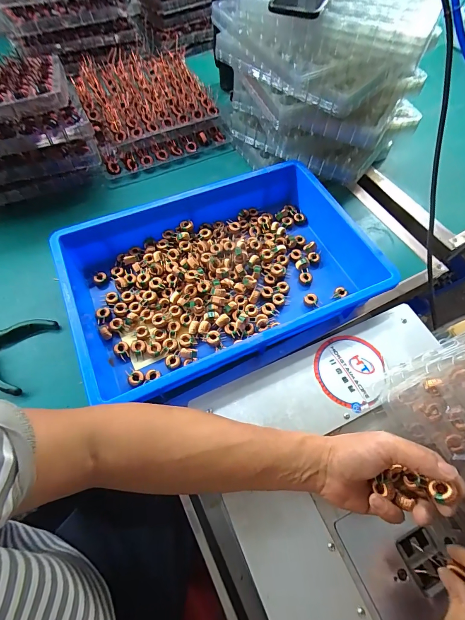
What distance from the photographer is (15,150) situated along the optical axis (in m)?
0.483

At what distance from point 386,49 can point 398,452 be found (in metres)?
0.536

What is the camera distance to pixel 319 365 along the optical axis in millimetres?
409

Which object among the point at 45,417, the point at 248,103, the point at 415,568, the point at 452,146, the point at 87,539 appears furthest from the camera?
the point at 452,146

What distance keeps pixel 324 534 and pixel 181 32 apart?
107.8 centimetres

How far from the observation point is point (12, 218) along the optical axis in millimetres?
546

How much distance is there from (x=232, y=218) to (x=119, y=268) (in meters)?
0.213

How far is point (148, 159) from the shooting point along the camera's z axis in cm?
64.3

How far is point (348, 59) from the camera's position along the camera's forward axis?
471 millimetres

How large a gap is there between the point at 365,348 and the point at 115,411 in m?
0.321

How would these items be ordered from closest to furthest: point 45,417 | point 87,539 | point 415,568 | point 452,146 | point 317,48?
point 45,417 < point 415,568 < point 87,539 < point 317,48 < point 452,146

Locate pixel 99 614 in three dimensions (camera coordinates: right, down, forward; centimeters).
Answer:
(-13.6, 31.1, 31.6)

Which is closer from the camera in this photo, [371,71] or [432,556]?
[432,556]

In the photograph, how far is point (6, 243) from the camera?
1.791ft

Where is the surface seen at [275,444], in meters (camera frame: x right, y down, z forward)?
(0.045, 0.139, 0.321)

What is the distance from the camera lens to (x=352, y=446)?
0.998 ft

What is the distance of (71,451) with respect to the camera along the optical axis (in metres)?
0.289

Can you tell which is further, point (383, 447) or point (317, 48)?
point (317, 48)

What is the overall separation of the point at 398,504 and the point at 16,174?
69.9 cm

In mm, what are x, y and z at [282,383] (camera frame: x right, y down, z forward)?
(64, 94, 399)

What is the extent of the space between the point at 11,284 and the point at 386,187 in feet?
2.473

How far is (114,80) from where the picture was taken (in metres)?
0.666

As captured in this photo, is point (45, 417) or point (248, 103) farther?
point (248, 103)
